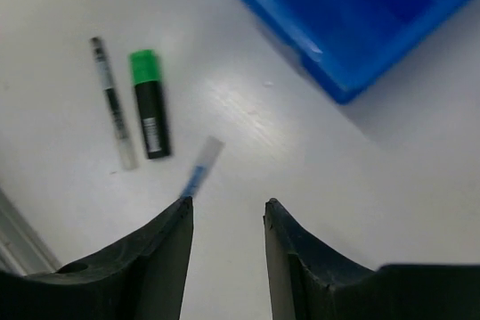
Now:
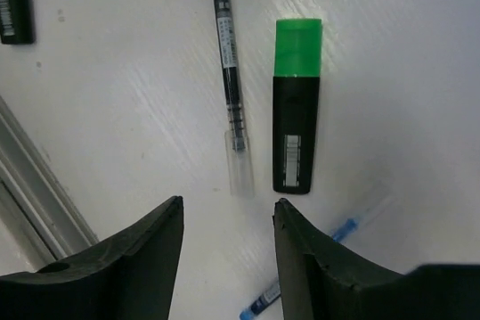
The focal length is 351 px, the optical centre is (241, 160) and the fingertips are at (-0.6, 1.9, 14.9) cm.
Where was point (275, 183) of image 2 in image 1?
[146, 152]
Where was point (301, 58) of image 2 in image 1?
[147, 71]
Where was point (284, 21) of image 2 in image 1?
[133, 53]
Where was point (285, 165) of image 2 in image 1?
[147, 138]
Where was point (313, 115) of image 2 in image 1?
[160, 102]
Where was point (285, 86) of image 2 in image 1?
[142, 90]
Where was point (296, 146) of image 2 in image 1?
[153, 124]
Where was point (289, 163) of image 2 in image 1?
[150, 136]
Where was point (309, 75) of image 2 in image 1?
[152, 79]
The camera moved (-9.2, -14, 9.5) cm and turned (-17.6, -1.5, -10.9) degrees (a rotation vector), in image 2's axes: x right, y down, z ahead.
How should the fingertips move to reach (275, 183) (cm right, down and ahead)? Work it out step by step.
Match in image 1: (146, 152)
Lens distortion: small
With the camera's turn undone = (146, 152) rotated by (17.6, 1.5, 10.9) degrees = (164, 22)
Parallax in y = 22 − 183 = -161 px
Pixels from centre = 22 − 160 = -138 px
Depth = (focal length × move down − pixels from centre × move ahead) / parallax = (351 × (-14) − (-138) × 9.5) / (-161) = (-4914 − (-1311)) / (-161) = -3603 / (-161) = 22.4 cm
Right of the camera = (x − centre x) × depth / focal length = (275 − 241) × 22.4 / 351 = 2.2 cm
Down from the camera = (y − centre y) × depth / focal length = (183 − 160) × 22.4 / 351 = 1.5 cm
From the fingertips = (right, down, depth) − fingertips = (2.2, 1.5, 22.4) − (-0.6, 1.9, 14.9) = (2.8, -0.4, 7.5) cm
Would closing now pinch that exact spot? no
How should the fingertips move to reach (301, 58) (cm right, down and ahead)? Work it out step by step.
Match in image 1: (147, 71)
Lens distortion: small
With the camera's turn undone = (147, 71) rotated by (17.6, 1.5, 10.9) degrees = (176, -75)
Parallax in y = -75 − 58 = -133 px
Pixels from centre = -75 − 160 = -235 px
Depth = (focal length × move down − pixels from centre × move ahead) / parallax = (351 × (-14) − (-235) × 9.5) / (-133) = (-4914 − (-2232.5)) / (-133) = -2681.5 / (-133) = 20.2 cm
Right of the camera = (x − centre x) × depth / focal length = (301 − 241) × 20.2 / 351 = 3.5 cm
Down from the camera = (y − centre y) × depth / focal length = (58 − 160) × 20.2 / 351 = -5.9 cm
From the fingertips = (right, down, depth) − fingertips = (3.5, -5.9, 20.2) − (-0.6, 1.9, 14.9) = (4.1, -7.8, 5.3) cm
Would closing now pinch that exact spot? no
